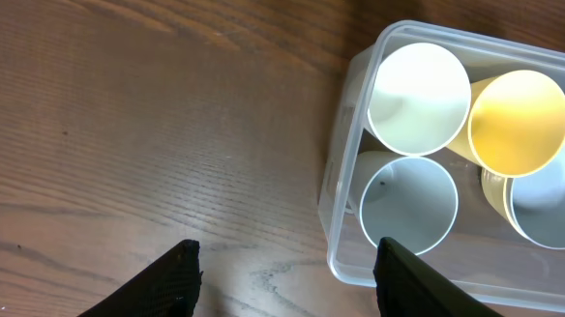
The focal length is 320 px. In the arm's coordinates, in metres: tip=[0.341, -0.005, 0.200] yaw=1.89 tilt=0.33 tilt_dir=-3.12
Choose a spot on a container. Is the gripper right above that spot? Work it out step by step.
Container: at (516, 273)
Spot straight below the gripper: (257, 148)
Error right in the picture ≈ 0.292 m
Error up in the picture ≈ -0.146 m
Picture right, in the arm's axes = (cos(yaw), sin(yaw)) = (cos(1.89), sin(1.89)) = (-0.314, 0.949)
Picture up, in the arm's axes = (-sin(yaw), cos(yaw)) = (-0.949, -0.314)
Move = error right × picture right + error up × picture up = 0.292 × (-0.314, 0.949) + (-0.146) × (-0.949, -0.314) = (0.047, 0.323) m
New position = tip + move = (0.341, -0.005) + (0.047, 0.323) = (0.388, 0.318) m
Distance to move = √(0.047² + 0.323²) = 0.326 m
Lined up (within 0.02 m)? 0.326 ≥ 0.02, so no
